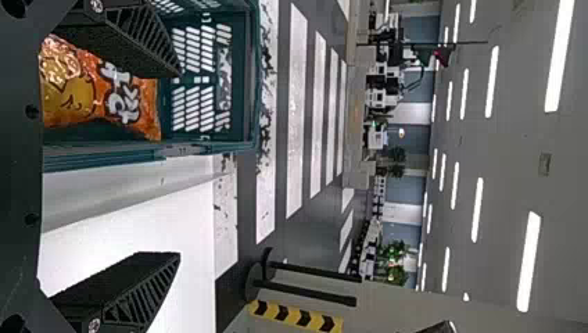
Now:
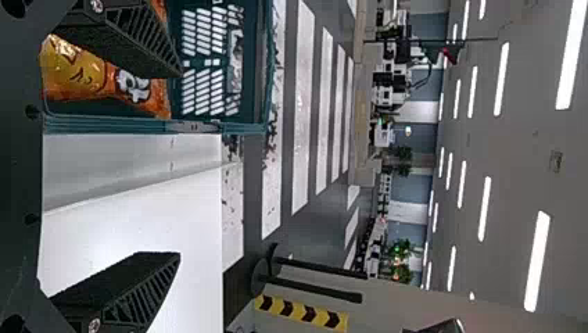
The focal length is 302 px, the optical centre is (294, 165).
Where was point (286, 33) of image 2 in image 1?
[279, 38]
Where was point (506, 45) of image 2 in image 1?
[496, 48]
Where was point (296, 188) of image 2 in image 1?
[290, 191]
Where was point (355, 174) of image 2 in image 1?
[349, 177]
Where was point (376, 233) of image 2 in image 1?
[371, 235]
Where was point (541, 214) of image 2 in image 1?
[531, 214]
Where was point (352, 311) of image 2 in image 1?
[347, 315]
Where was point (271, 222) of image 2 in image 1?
[265, 226]
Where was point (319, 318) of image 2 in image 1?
[314, 322]
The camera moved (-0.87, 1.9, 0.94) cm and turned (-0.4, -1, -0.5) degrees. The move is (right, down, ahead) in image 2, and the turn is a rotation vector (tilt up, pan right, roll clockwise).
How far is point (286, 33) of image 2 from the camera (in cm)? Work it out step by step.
Match in image 1: (279, 38)
Lens distortion: small
With the camera's turn undone = (279, 38) rotated by (0.4, 1, 0.5) degrees = (285, 35)
Parallax in y = 35 - 33 = 2 px, too small to triangulate
Depth ~ 273.1 cm
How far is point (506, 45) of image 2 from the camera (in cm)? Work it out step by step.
Match in image 1: (496, 48)
Lens distortion: small
With the camera's turn undone = (496, 48) rotated by (0.4, 1, 0.5) degrees = (505, 46)
Parallax in x = 505 - 506 = -1 px, too small to triangulate
Depth ~ 524.4 cm
